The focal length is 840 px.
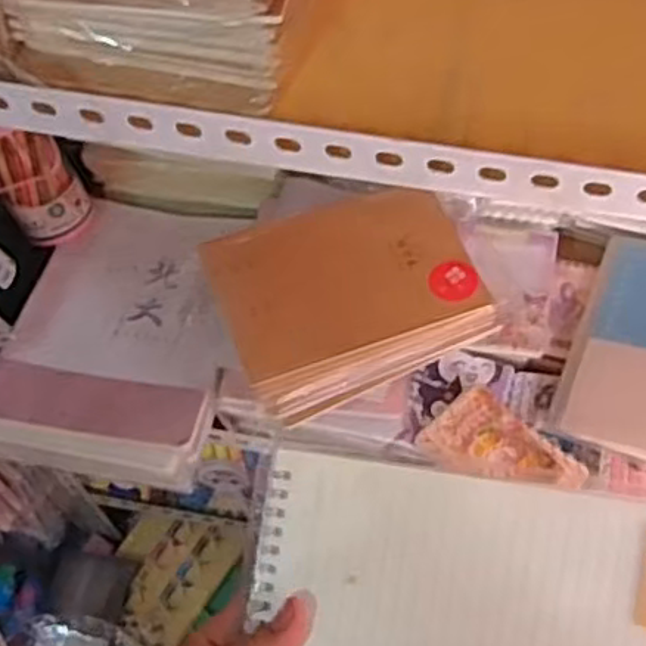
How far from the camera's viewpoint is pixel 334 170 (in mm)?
426

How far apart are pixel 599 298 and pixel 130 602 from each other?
0.688 m

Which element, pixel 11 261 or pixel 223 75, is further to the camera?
pixel 11 261

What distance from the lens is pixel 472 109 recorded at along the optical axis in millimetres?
458

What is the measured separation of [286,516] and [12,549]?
0.836 metres

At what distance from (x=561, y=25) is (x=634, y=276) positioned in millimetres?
346

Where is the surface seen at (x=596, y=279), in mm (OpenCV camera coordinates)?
(257, -40, 786)

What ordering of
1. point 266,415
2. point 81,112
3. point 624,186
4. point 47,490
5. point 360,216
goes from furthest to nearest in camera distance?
point 47,490 → point 360,216 → point 266,415 → point 81,112 → point 624,186

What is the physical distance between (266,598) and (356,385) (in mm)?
314

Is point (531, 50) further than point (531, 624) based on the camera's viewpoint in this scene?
Yes

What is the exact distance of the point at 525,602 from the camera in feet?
1.186

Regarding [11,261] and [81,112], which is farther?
[11,261]

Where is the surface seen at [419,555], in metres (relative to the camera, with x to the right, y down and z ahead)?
(0.043, 0.104, 0.367)

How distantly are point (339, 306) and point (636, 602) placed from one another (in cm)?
38.4

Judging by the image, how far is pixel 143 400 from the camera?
2.270 ft

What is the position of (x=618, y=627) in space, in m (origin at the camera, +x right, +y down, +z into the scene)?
(0.131, 0.135, 0.354)

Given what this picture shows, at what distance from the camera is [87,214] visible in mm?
803

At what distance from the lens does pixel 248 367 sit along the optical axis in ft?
2.195

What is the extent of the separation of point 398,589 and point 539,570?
0.207 ft

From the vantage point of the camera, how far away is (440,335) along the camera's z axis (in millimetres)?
678

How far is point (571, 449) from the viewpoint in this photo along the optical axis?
698mm

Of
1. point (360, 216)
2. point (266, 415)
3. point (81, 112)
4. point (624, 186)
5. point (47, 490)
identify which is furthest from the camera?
point (47, 490)

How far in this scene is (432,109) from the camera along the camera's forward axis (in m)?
0.458
